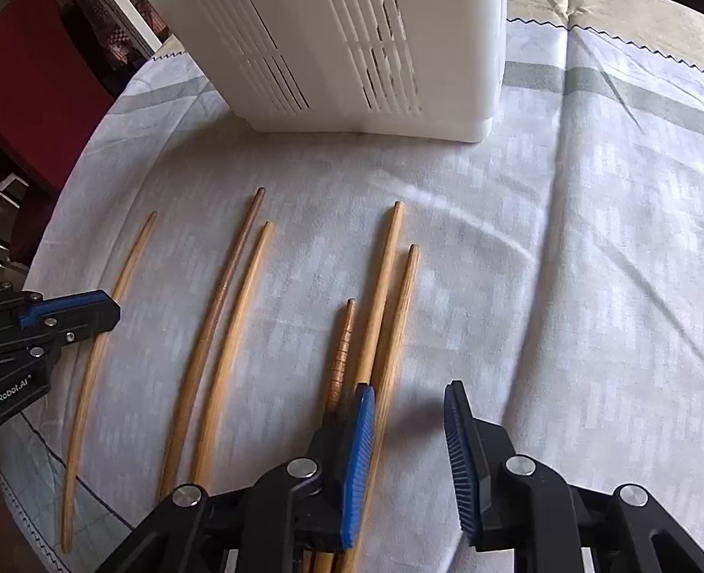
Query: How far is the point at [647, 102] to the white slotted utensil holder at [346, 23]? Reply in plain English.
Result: Between the point at [647, 102] and the white slotted utensil holder at [346, 23], the distance is 0.159 meters.
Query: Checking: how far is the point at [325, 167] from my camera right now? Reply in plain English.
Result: The range from the camera to the point at [325, 167] is 0.173 meters.
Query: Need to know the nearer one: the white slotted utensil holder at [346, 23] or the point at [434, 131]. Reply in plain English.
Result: Looking at the white slotted utensil holder at [346, 23] and the point at [434, 131], what sits nearer the lens is the white slotted utensil holder at [346, 23].
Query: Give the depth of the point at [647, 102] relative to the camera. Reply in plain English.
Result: In camera coordinates, the point at [647, 102] has a depth of 0.136 meters.
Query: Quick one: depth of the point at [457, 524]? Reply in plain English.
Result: In this image, the depth of the point at [457, 524] is roughly 0.108 meters.
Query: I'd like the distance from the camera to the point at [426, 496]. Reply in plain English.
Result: From where the picture was taken, the point at [426, 496] is about 0.115 meters away.
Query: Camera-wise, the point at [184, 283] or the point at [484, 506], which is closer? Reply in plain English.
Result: Of the point at [184, 283] and the point at [484, 506], the camera is closer to the point at [484, 506].
